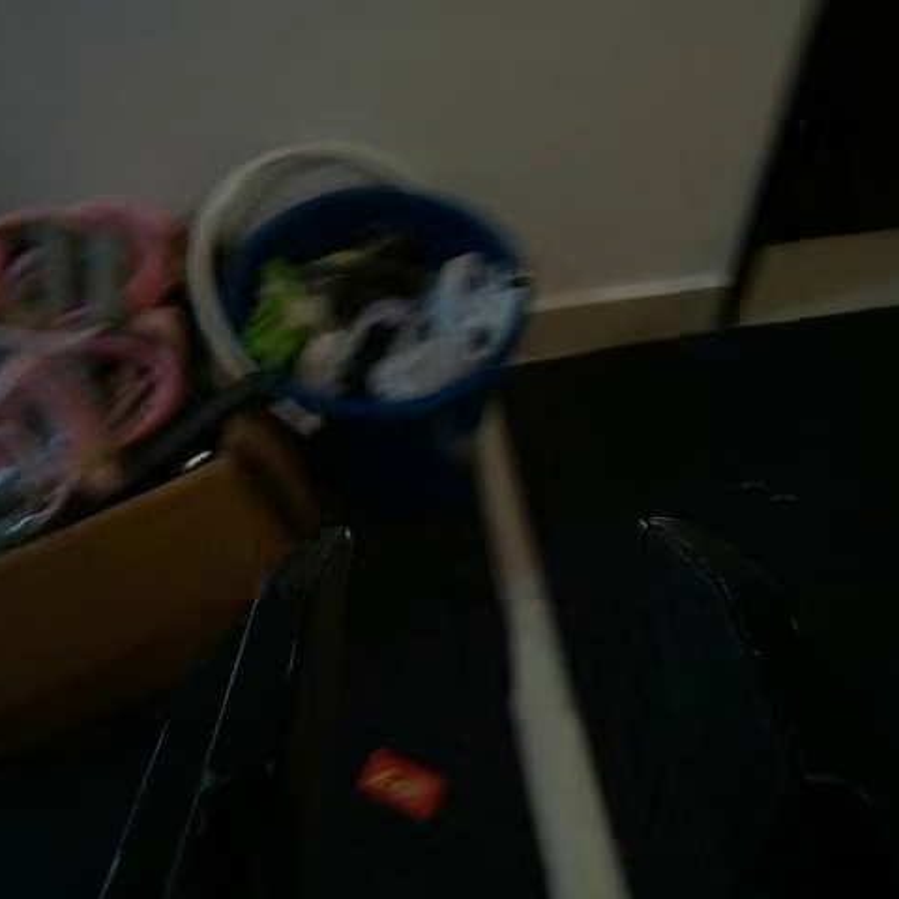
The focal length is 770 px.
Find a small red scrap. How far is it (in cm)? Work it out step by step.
Location: (401, 783)
Edge pixels: (364, 766), (442, 803)
Size in pixels = sqrt((442 - 364)^2 + (803 - 766)^2) = 86 px
True size ≈ 8.5 cm
Depth = focal length * true size / size in pixels = 770 * 8.5 / 86 = 76.1 cm
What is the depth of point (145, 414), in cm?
65.3
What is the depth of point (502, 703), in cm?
80.1
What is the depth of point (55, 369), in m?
0.633
